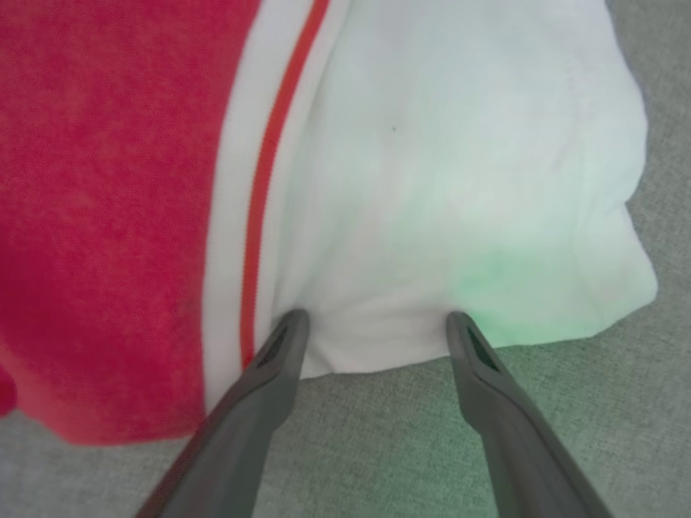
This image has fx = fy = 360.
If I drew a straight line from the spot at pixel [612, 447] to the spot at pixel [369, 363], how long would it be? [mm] About 99 mm
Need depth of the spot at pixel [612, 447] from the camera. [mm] About 122 mm
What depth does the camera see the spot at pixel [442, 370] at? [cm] About 11.5 cm
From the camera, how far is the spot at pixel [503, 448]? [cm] About 6.7 cm
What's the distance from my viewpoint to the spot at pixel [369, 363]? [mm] About 109 mm
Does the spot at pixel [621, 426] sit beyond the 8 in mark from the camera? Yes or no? No
